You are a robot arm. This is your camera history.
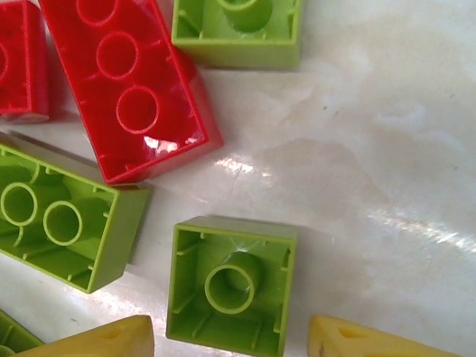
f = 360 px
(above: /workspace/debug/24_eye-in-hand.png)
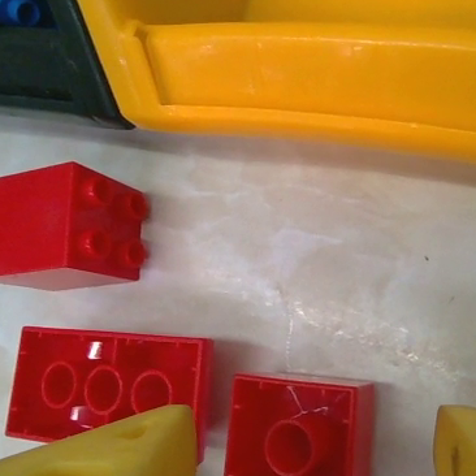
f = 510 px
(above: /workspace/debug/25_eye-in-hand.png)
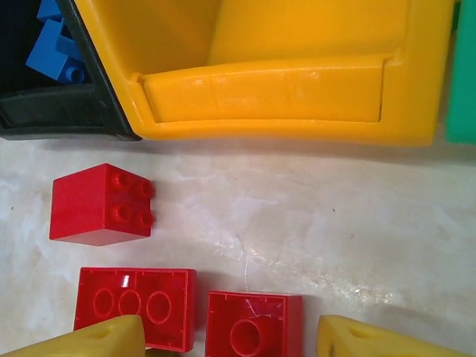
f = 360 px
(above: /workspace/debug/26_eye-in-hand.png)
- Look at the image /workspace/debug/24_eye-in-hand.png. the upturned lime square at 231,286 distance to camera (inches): 4.2
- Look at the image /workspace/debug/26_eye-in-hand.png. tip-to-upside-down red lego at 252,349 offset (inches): right 0.3, down 1.2, forward 0.8
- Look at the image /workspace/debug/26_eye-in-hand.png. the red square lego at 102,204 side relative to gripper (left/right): left
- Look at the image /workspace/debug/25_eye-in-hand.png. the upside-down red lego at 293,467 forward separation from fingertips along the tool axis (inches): 0.6
